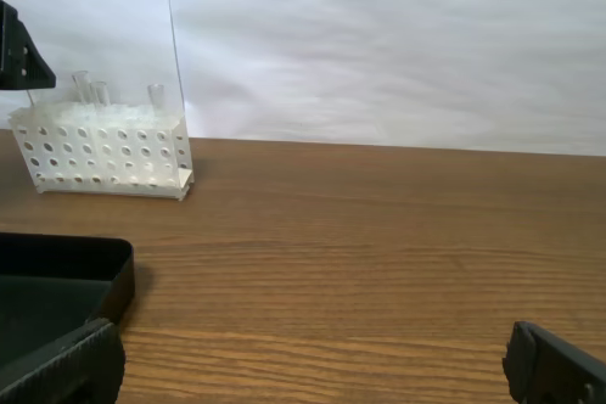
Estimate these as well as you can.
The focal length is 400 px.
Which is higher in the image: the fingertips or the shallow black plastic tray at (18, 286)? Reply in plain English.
The shallow black plastic tray at (18, 286) is higher in the image.
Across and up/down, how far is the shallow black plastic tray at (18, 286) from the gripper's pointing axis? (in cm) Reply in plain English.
The gripper should go 25.8 cm to the left and 13.7 cm down.
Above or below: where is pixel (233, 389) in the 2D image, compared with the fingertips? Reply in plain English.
In the 2D image, pixel (233, 389) is below the fingertips.
